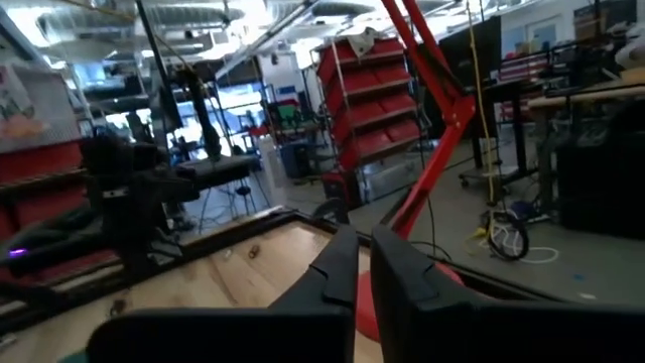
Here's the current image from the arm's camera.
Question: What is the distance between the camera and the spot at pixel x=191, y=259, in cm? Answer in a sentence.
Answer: Along the camera's viewing axis, the spot at pixel x=191, y=259 is 72.0 centimetres out.

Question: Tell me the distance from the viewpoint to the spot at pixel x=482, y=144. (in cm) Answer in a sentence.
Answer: From the look of it, the spot at pixel x=482, y=144 is 351.3 centimetres from the camera.

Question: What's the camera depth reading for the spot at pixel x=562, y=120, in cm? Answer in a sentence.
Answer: In camera coordinates, the spot at pixel x=562, y=120 has a depth of 218.1 centimetres.

